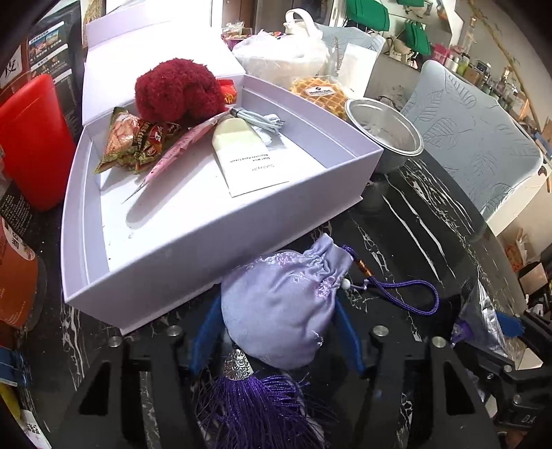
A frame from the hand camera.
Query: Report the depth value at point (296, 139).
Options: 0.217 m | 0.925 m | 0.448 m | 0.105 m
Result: 0.217 m
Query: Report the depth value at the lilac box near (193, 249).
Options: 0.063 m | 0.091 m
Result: 0.091 m
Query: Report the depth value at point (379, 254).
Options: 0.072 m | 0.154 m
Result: 0.154 m
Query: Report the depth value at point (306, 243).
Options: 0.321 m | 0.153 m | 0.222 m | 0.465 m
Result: 0.153 m
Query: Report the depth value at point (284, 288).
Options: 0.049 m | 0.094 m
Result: 0.094 m
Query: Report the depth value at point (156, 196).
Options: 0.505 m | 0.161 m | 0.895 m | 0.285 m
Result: 0.161 m
